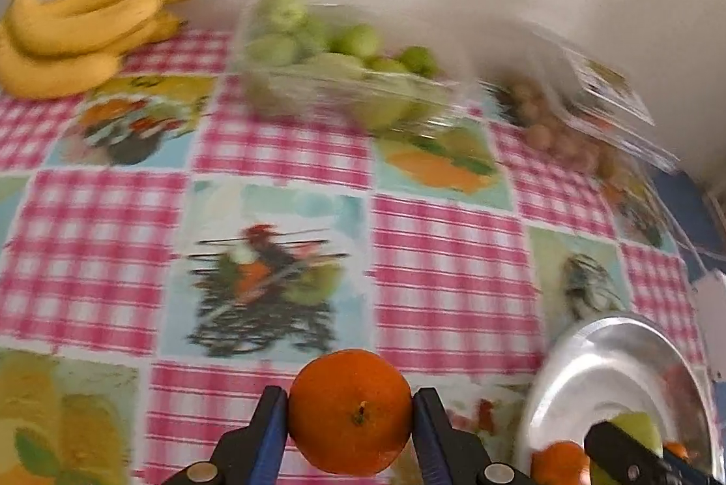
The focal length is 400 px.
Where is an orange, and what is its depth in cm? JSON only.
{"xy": [347, 401], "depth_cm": 10.6}
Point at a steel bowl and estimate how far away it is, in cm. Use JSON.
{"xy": [611, 366], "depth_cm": 24.7}
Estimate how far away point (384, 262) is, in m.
0.244
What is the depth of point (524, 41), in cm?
33.2
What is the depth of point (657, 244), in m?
0.328
